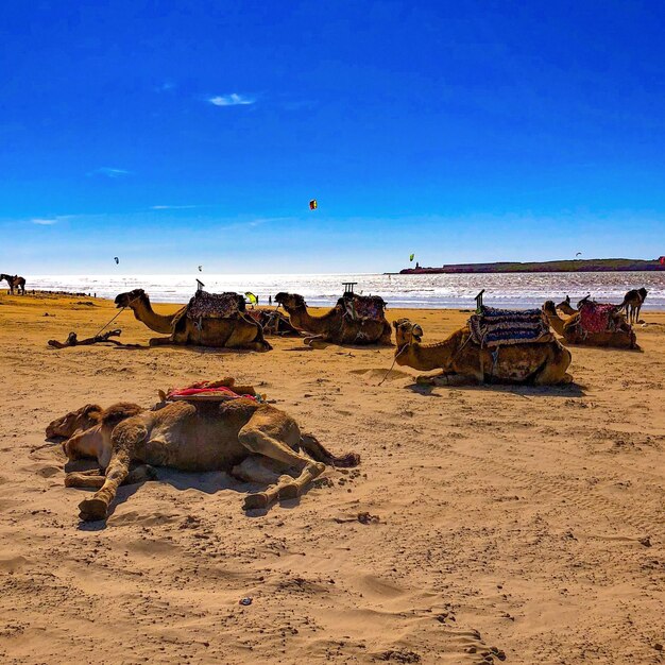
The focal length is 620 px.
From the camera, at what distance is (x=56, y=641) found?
3.04 m

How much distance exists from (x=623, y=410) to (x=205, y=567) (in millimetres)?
6492

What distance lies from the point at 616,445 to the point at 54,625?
18.4 ft

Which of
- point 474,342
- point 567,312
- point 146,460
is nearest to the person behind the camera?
point 146,460

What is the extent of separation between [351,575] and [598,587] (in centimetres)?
149

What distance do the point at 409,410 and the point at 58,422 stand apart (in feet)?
14.0

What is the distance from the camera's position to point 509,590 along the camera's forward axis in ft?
11.9

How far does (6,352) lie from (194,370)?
448 centimetres

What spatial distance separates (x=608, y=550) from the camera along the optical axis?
4.17m

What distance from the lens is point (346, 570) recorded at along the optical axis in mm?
3820

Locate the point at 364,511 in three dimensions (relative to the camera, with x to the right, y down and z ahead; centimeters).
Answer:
(25, 139, 478)

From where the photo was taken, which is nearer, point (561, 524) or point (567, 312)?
point (561, 524)

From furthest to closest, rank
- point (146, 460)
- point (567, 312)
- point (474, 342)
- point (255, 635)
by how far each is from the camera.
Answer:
1. point (567, 312)
2. point (474, 342)
3. point (146, 460)
4. point (255, 635)

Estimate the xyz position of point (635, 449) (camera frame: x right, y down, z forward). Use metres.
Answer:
(3.16, 1.22, 6.42)

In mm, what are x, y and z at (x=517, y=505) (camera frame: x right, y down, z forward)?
(1492, 1390, 4953)

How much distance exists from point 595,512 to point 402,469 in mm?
1721

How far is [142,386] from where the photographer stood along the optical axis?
948cm

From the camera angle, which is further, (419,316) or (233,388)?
(419,316)

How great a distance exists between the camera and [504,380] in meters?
10.3

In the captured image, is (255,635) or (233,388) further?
(233,388)

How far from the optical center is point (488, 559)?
4.02 metres

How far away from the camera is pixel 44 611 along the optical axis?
10.8 ft

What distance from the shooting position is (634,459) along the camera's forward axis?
611 cm
